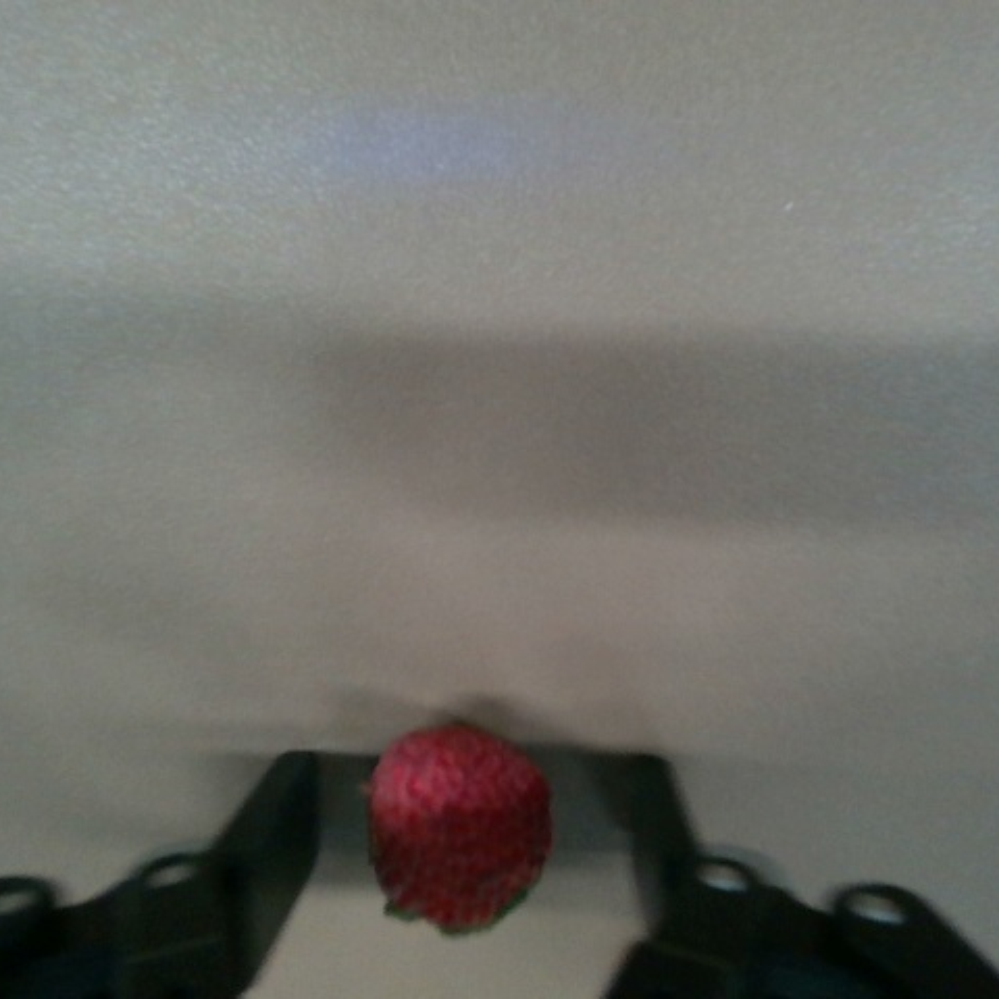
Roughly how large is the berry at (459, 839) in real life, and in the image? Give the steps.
Actual size ≈ 3.3 cm
Opposite edges: (459, 725), (459, 931)
Apparent size = 931 − 725 = 206 px
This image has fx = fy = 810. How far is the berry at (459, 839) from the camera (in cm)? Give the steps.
Distance from the camera = focal length × actual size / apparent size = 810 × 3.3 / 206 = 13.0 cm
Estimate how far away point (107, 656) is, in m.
0.139
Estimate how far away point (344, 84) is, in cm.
11.4
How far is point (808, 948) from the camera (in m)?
0.105
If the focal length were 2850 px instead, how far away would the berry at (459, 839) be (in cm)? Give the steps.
Distance from the camera = focal length × actual size / apparent size = 2850 × 3.3 / 206 = 45.7 cm
